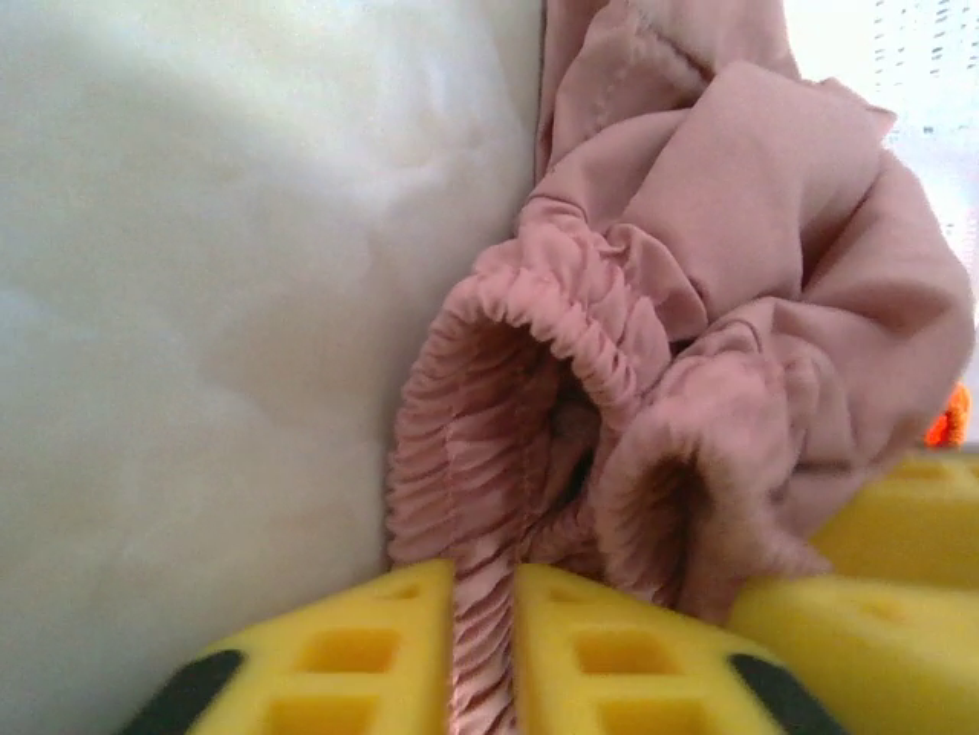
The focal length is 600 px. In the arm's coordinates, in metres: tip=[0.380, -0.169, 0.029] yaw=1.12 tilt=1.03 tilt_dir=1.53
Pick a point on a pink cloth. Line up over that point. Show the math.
Pink cloth: at (722, 313)
Where the gripper would land: (471, 588)
Gap right in the picture ≈ 0.029 m
Gap up in the picture ≈ 0.044 m
Picture right, in the arm's axes = (cos(yaw), sin(yaw)) = (cos(1.12), sin(1.12)) = (0.436, 0.900)
Picture up, in the arm's axes = (-sin(yaw), cos(yaw)) = (-0.900, 0.436)
Move = gap right × picture right + gap up × picture up = 0.029 × (0.436, 0.900) + 0.044 × (-0.900, 0.436) = (-0.027, 0.045) m
Goal = tip + move = (0.380, -0.169) + (-0.027, 0.045) = (0.353, -0.124) m
Length of the move = √((-0.027)² + 0.045²) = 0.052 m
Lined up to begin with (within 0.02 m)? 0.052 ≥ 0.02, so no
